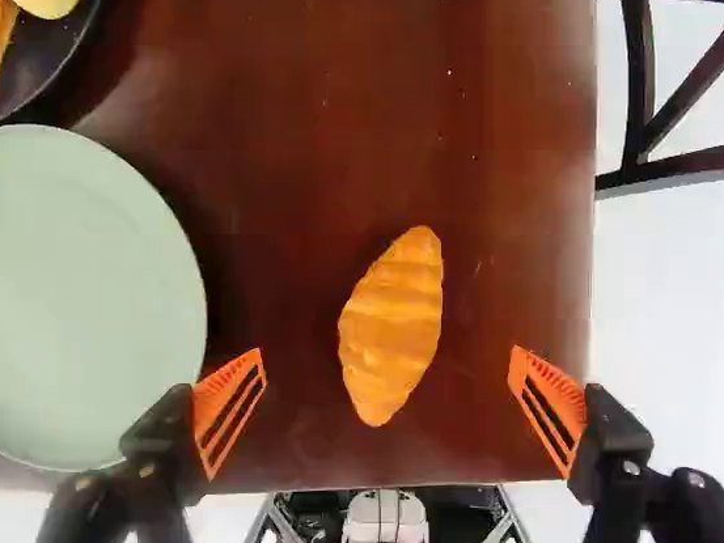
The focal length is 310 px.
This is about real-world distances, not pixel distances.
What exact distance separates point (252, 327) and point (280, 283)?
0.041m

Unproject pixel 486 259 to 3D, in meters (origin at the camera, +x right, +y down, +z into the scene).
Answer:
(0.090, -0.008, 0.220)

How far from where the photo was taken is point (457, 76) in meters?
0.214

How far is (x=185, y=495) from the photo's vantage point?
109 mm

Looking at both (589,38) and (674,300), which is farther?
(674,300)

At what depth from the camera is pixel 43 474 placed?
0.266 meters

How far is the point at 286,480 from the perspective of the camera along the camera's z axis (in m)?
0.246

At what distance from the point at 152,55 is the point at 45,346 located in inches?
8.91

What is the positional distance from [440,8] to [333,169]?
12.7 cm

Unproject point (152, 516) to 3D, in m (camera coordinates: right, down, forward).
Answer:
(-0.062, 0.072, 0.090)

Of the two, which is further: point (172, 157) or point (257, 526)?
point (257, 526)

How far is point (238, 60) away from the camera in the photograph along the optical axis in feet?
0.750

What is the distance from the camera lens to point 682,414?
35.03 inches

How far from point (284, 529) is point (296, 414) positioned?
523 mm

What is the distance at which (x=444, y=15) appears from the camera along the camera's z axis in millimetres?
212

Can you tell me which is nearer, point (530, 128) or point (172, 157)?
point (530, 128)

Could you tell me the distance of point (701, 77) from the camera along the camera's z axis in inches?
13.20
